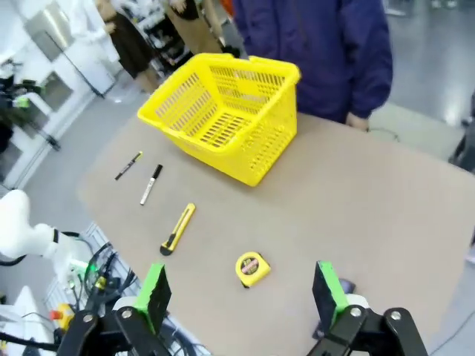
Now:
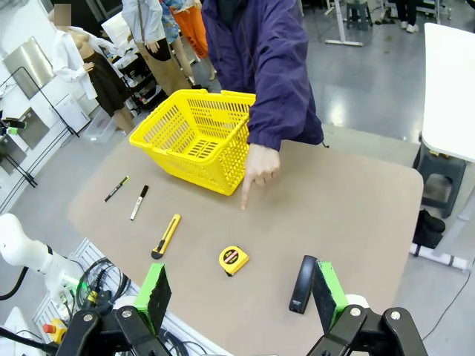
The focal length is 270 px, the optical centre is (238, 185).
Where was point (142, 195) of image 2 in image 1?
[155, 176]
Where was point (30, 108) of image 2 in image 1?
[52, 71]
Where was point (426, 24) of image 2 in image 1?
out of view
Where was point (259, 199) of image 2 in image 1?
[289, 195]
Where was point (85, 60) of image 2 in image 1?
[106, 22]
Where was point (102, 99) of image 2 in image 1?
[125, 60]
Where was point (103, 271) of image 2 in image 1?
[113, 254]
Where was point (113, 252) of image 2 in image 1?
[119, 242]
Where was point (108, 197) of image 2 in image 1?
[119, 175]
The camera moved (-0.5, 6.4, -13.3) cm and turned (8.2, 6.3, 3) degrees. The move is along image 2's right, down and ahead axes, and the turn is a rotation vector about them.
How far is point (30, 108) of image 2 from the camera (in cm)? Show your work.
In image 1: (52, 71)
Lens distortion: too large to triangulate
Estimated depth ≈ 295.7 cm
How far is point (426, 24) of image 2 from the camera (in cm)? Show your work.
In image 1: out of view, so can't triangulate
Estimated depth ≈ 113.8 cm
